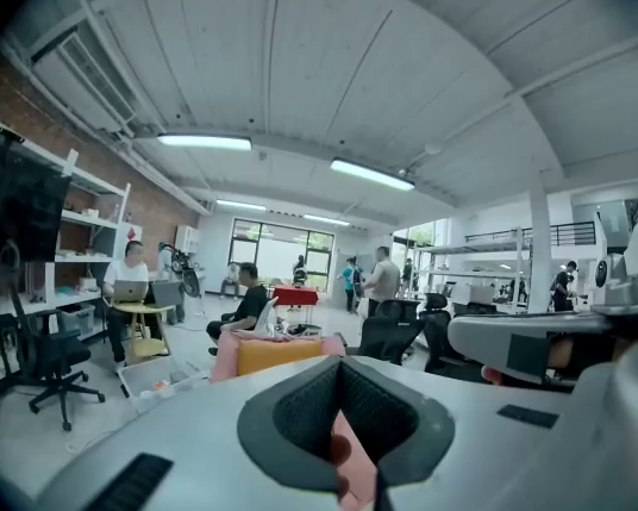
Can you tell how far the point at column 283, row 116 is from the camera?
Answer: 180 cm
What distance is there between the point at column 249, row 194 and the point at column 316, row 175?
Answer: 166 cm
Which lies at the greater depth: the point at column 471, row 157 or the point at column 249, row 194?
Answer: the point at column 249, row 194
Taking the point at column 229, row 120 as the closer one, how much farther is the point at column 316, row 175?
Answer: 128 cm
